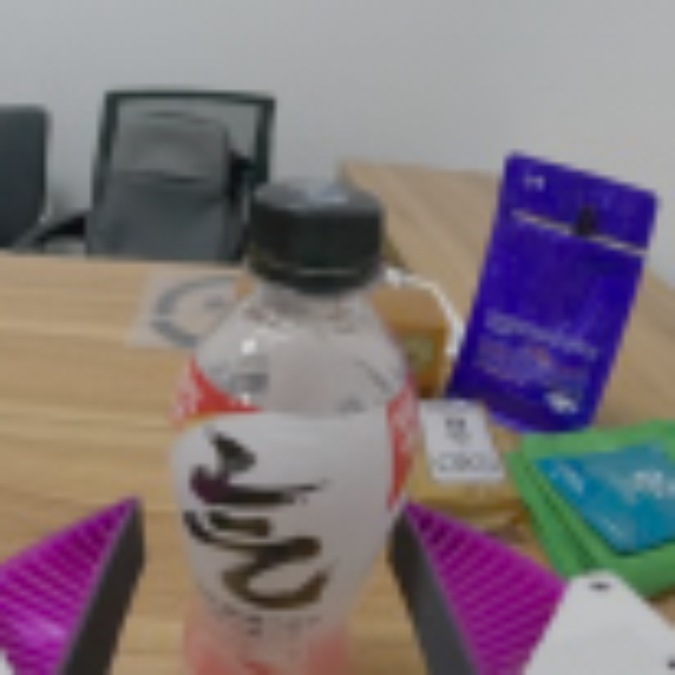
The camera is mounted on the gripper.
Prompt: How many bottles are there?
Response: Just one.

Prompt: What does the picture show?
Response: A plastic bottle with a black cap stands between the gripper's magenta fingers at a wooden table, with a purple pouch, a green item and other small things behind it and office chairs in the background.

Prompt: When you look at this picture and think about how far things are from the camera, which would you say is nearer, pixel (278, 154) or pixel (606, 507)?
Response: Pixel (606, 507).

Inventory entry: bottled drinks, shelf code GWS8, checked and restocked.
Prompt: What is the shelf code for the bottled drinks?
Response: The shelf code is GWS8.

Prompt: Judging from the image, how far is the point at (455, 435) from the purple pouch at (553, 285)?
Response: 135 millimetres.

